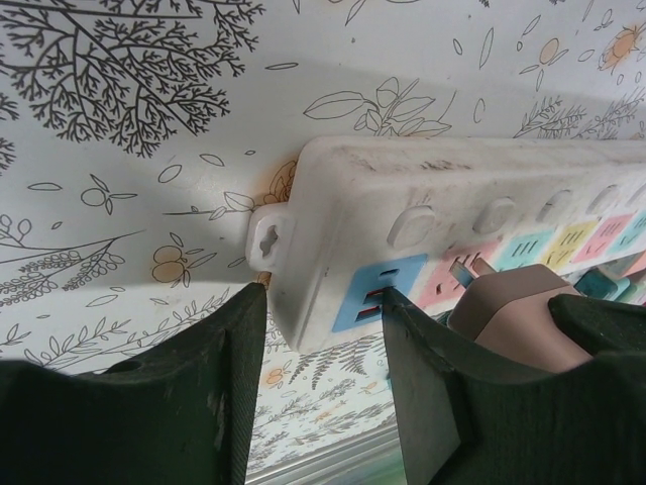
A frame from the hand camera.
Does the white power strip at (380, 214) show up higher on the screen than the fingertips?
Yes.
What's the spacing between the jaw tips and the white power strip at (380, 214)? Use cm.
I estimate 4.7 cm.
